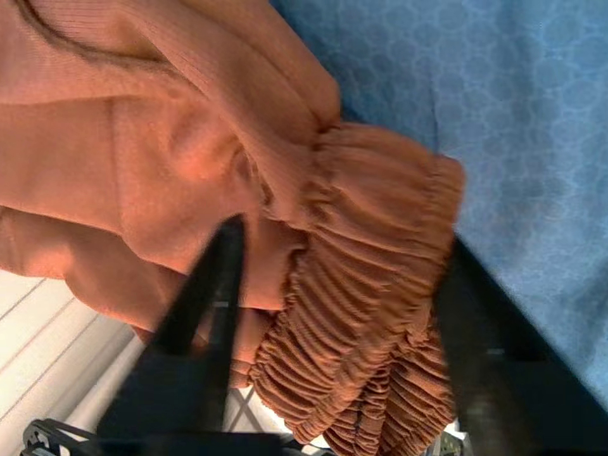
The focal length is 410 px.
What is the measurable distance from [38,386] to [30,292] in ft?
0.990

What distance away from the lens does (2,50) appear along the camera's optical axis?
0.390 ft

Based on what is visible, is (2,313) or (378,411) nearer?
(378,411)

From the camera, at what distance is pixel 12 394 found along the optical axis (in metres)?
1.184

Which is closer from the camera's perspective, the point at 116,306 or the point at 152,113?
the point at 152,113

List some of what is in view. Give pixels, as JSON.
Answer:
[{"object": "gathered elastic waistband", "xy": [363, 298]}]

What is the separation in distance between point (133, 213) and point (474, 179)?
0.112 m

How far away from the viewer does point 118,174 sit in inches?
5.49

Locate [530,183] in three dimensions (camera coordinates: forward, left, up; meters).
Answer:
(0.115, -0.064, 0.013)

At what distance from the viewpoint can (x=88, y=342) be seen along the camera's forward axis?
1392 millimetres

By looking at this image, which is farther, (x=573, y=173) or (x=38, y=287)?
(x=38, y=287)

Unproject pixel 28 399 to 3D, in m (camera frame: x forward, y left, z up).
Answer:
(1.225, 0.842, -0.526)

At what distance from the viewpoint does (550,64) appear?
0.308ft

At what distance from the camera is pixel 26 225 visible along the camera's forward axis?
7.59 inches

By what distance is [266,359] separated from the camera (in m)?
0.133

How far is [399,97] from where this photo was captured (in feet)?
0.388

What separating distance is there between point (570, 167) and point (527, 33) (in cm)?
3.8

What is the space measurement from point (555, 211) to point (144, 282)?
0.497 feet
